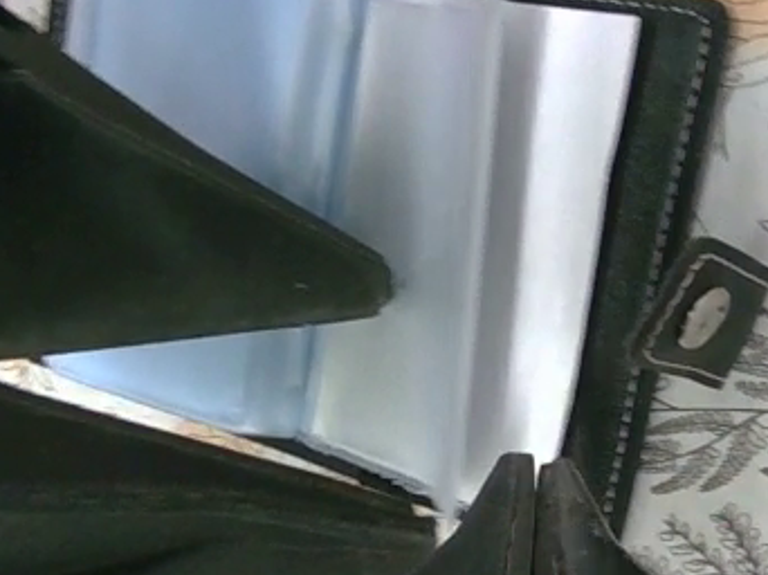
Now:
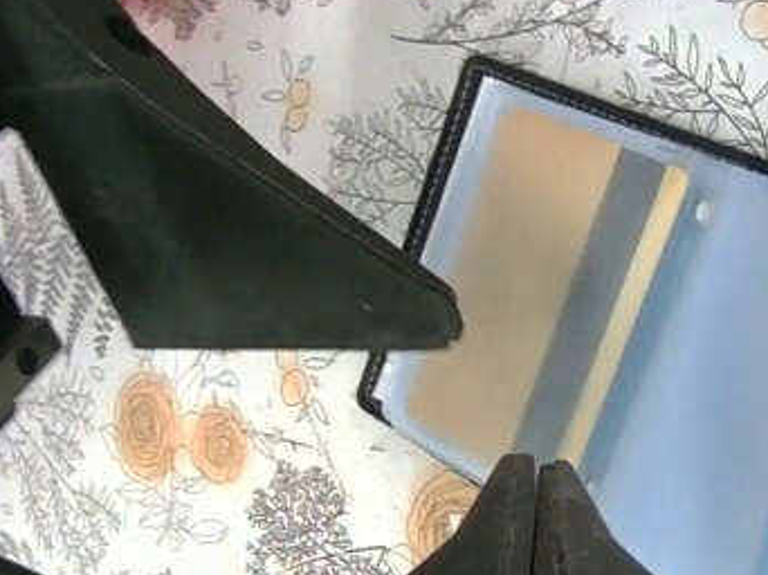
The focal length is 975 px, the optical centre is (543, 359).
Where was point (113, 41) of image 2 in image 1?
moved
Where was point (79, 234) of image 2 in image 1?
moved
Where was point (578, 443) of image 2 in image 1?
[331, 394]
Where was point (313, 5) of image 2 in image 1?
out of view
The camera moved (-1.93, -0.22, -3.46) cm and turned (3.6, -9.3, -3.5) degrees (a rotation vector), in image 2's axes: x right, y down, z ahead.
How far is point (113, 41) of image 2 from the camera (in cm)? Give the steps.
In image 1: it moved, so can't triangulate
Depth by eye ≈ 17.2 cm
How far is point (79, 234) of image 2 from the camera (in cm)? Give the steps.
In image 1: it moved, so can't triangulate
Depth by eye ≈ 19.2 cm
